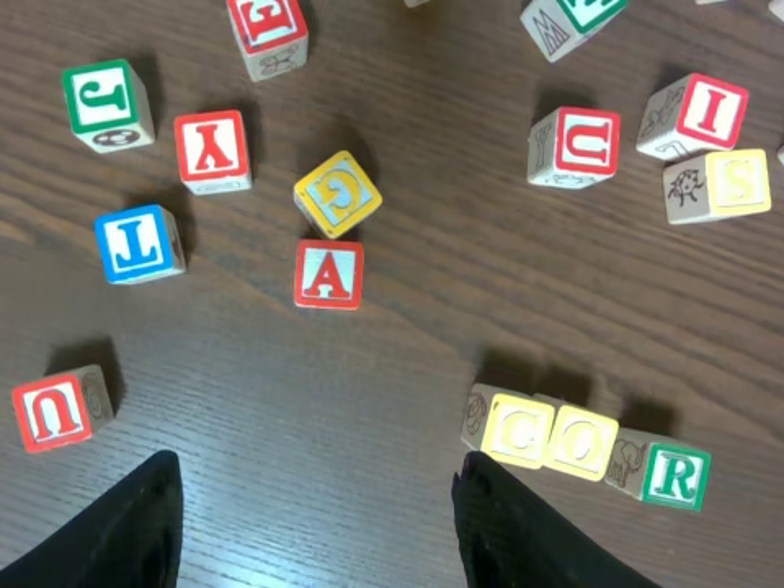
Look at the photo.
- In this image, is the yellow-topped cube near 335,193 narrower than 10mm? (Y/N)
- N
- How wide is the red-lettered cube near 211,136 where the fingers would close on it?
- approx. 31mm
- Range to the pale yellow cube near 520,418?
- approx. 242mm
